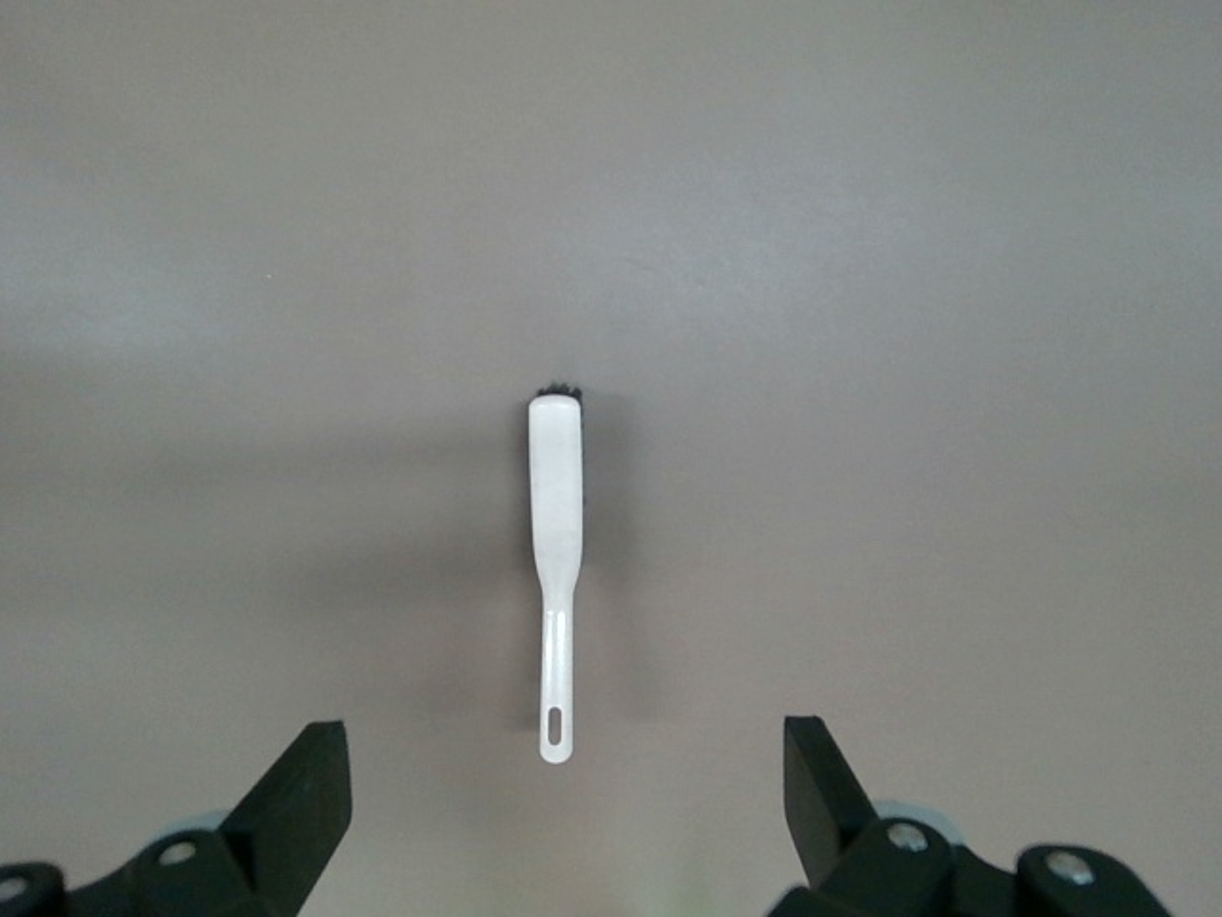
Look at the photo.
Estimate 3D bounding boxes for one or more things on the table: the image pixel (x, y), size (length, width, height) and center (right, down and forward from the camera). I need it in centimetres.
1. white brush: [556, 413], [29.2, 3.7, 5.8], [-4.3, 9.0, 58.8] cm

